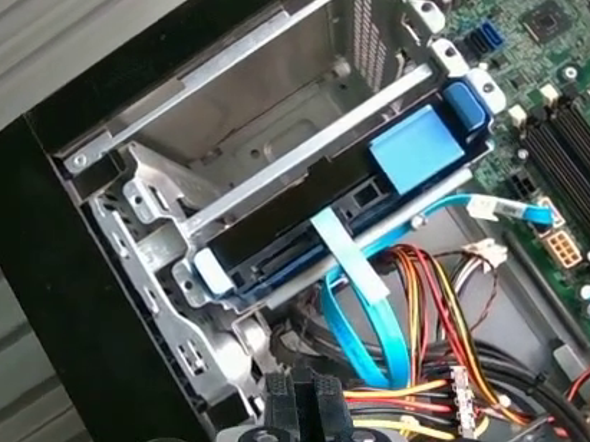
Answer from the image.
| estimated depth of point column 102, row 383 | 187 millimetres. |
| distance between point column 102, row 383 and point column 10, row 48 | 299 millimetres. |
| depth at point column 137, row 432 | 185 millimetres. |
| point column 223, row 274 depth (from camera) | 197 millimetres. |
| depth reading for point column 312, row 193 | 203 millimetres. |
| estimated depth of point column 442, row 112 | 196 millimetres. |
